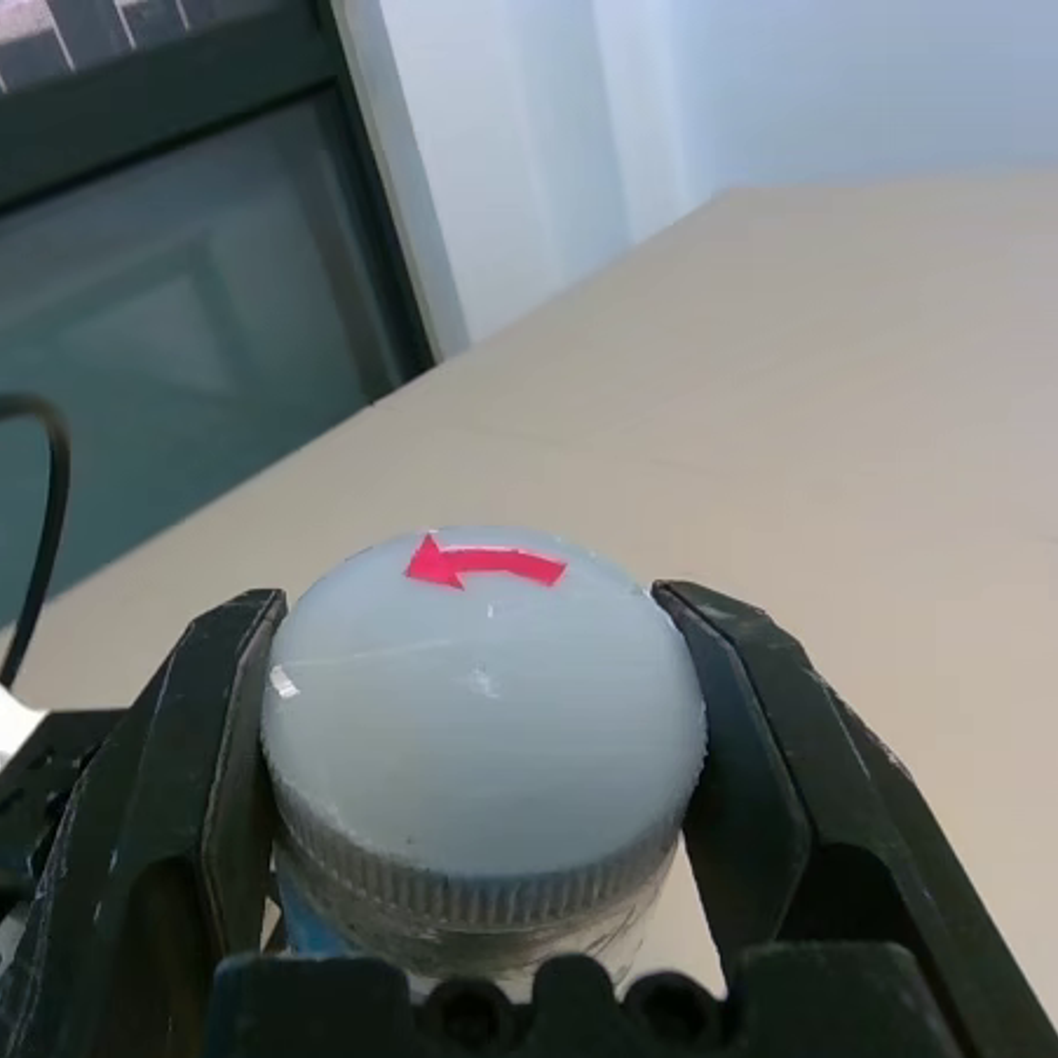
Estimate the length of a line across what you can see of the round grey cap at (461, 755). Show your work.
Physical size ≈ 4.8 cm
Opposite edges: (268, 755), (702, 755)
Apparent size = 702 − 268 = 434 px
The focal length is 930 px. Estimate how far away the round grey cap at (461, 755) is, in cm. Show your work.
Depth = focal length × physical size ÷ apparent size = 930 × 4.8 ÷ 434 = 10.3 cm
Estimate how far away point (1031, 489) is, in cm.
49.7
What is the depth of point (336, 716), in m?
0.101
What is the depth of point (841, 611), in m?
0.460
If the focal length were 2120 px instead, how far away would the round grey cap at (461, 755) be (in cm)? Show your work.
Depth = focal length × physical size ÷ apparent size = 2120 × 4.8 ÷ 434 = 23.4 cm
